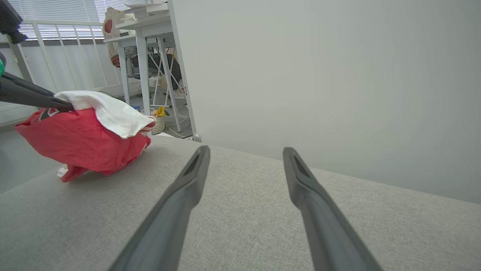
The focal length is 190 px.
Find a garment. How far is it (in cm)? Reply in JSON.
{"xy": [82, 139], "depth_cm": 27.3}
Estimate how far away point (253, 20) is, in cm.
50.2
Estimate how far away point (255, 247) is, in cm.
20.4
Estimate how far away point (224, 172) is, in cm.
34.5
